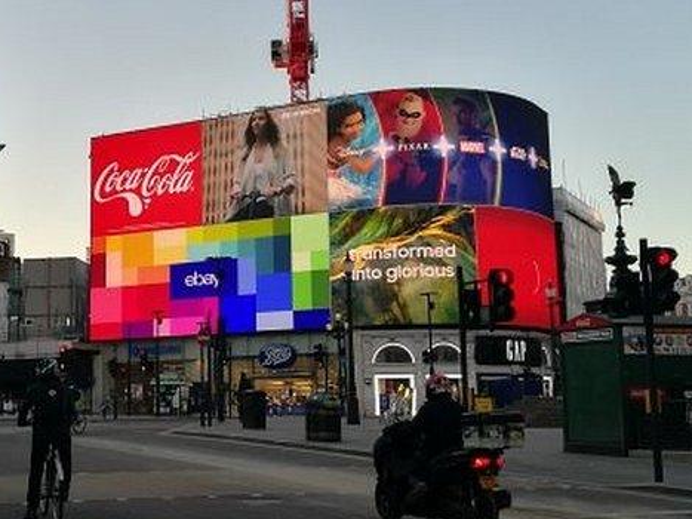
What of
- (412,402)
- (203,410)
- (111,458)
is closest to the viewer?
(111,458)

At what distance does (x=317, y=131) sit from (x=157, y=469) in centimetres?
5417

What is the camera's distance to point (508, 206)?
71.0 meters

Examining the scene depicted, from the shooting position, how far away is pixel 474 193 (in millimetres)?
69898

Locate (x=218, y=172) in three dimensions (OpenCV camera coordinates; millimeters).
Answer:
(-9065, -6179, 75041)

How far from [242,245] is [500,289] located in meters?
51.4

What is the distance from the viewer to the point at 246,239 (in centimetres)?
7308

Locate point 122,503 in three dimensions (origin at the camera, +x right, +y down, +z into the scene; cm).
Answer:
(-289, 315, 1353)

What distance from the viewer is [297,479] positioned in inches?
712

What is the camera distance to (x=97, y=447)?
27.1 meters

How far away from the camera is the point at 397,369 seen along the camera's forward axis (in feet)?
226

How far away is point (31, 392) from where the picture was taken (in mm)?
11191

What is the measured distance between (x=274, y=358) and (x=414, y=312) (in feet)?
32.2

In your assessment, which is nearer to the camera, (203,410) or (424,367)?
(203,410)

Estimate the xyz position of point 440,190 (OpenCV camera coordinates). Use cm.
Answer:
(601, -445, 6949)

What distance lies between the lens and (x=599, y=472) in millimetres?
19700

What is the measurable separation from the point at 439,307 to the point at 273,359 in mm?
11486

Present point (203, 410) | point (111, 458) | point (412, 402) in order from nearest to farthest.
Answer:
point (111, 458)
point (203, 410)
point (412, 402)

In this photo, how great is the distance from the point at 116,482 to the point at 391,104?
56318mm

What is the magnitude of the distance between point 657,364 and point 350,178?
48.5 metres

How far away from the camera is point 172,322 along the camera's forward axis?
2931 inches

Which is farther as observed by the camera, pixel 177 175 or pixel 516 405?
pixel 177 175
